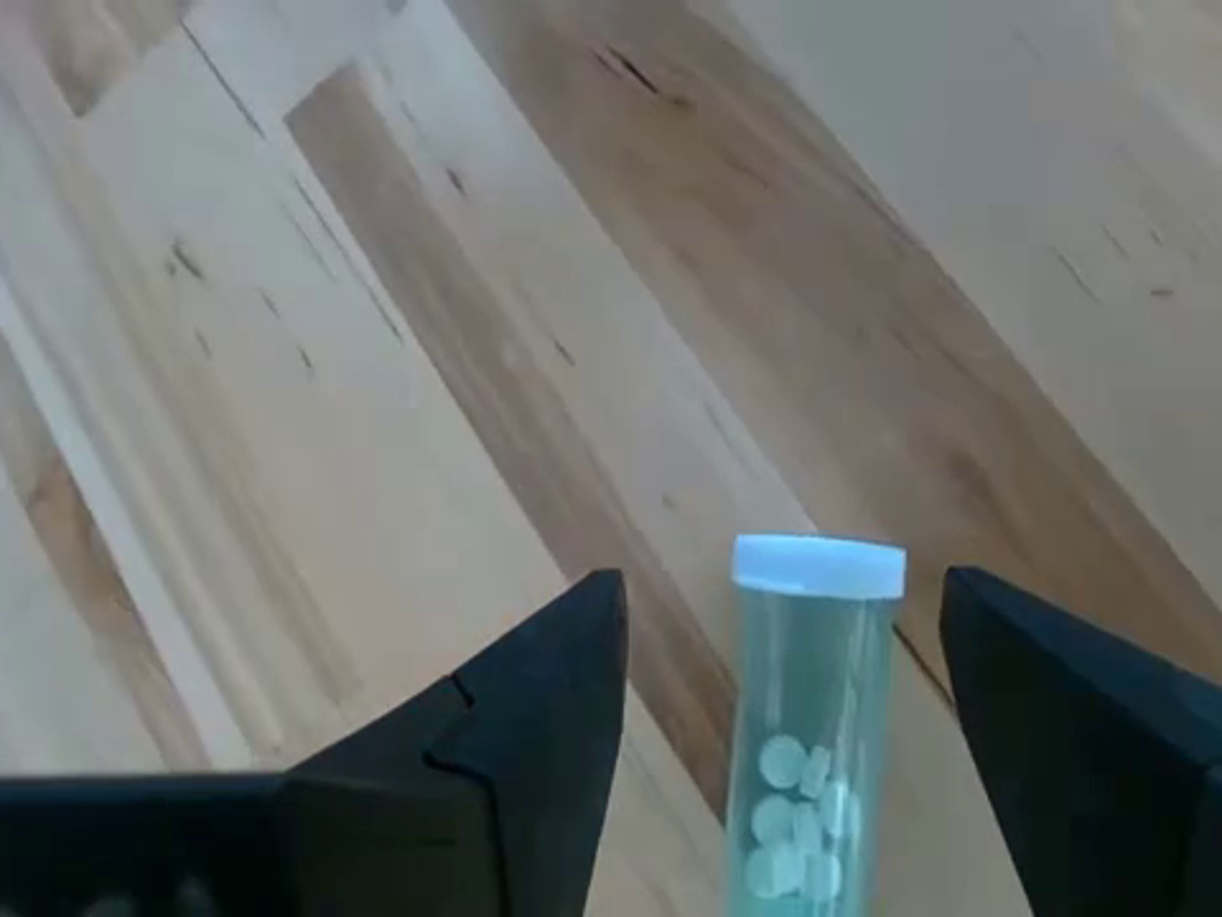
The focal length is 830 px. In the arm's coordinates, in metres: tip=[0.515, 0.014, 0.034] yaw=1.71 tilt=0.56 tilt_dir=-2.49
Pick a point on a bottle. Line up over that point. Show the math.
Bottle: at (815, 722)
Going straight down, the gripper lands at: (821, 595)
Error right in the image ≈ -0.003 m
Error up in the image ≈ -0.021 m
Image right, in the arm's axes = (cos(yaw), sin(yaw)) = (cos(1.71), sin(1.71)) = (-0.139, 0.990)
Image up, in the arm's axes = (-sin(yaw), cos(yaw)) = (-0.990, -0.139)
Move = error right × image right + error up × image up = -0.003 × (-0.139, 0.990) + (-0.021) × (-0.990, -0.139) = (0.021, 0.000) m
Target = tip + move = (0.515, 0.014) + (0.021, 0.000) = (0.536, 0.014) m
Length of the move = √(0.021² + 0.000²) = 0.021 m
Lined up before the move (within 0.02 m)? 0.021 ≥ 0.02, so no
